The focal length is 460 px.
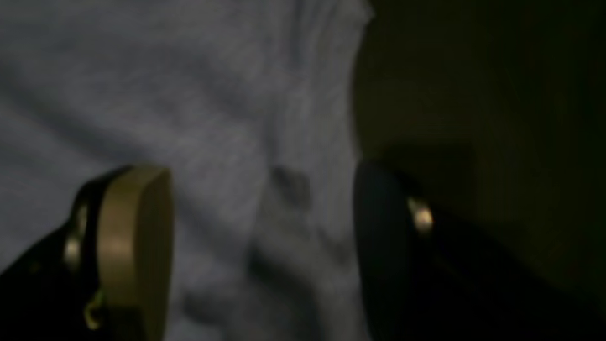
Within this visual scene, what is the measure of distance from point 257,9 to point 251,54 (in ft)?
0.091

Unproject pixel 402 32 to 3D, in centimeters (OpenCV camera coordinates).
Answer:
(5.2, -7.3, 25.7)

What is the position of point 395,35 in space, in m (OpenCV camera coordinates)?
(0.048, -0.071, 0.257)

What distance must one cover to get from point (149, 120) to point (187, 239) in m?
0.068

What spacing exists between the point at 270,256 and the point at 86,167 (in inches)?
4.19

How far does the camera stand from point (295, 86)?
0.247 metres

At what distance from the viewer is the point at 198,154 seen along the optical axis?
231 millimetres

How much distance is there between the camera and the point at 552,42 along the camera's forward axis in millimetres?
257

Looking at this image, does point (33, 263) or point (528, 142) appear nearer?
point (33, 263)

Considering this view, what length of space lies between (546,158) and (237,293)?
0.165 meters

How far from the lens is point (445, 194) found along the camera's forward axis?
0.766ft

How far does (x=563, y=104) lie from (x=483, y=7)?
0.215ft

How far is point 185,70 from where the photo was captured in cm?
24.8

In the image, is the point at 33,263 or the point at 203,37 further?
the point at 203,37

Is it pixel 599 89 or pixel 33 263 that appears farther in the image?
pixel 599 89

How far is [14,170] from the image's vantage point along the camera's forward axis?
0.732 ft

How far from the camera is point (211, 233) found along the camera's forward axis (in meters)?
0.217

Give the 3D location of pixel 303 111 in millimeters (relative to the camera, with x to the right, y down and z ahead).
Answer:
(-1, -30, 243)

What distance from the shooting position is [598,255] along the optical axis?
22.8cm

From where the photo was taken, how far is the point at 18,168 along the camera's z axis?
0.733 ft

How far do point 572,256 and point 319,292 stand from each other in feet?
0.394
